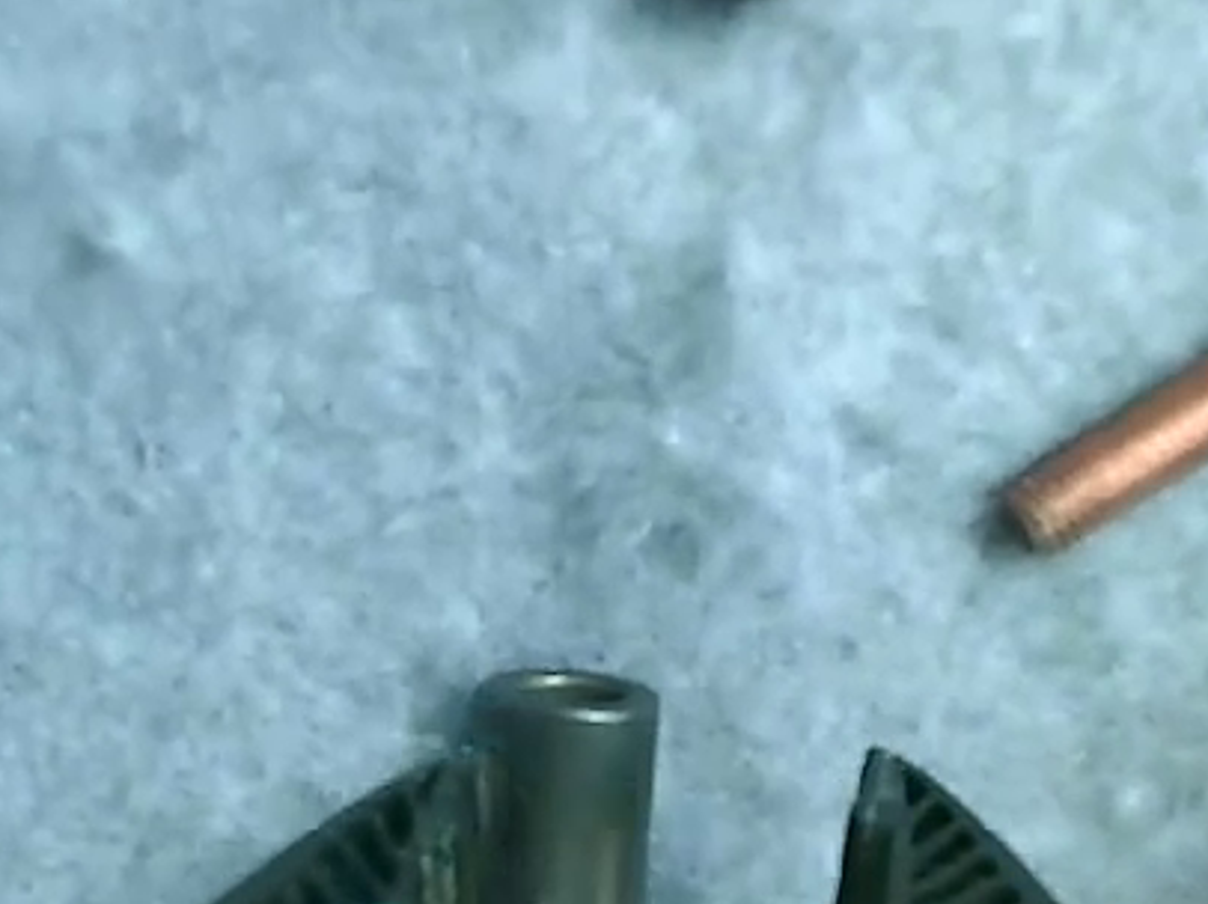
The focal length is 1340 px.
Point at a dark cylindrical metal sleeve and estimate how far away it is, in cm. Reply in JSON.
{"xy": [551, 848], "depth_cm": 11.7}
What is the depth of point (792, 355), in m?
0.136
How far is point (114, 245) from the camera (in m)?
0.127
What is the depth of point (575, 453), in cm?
13.4
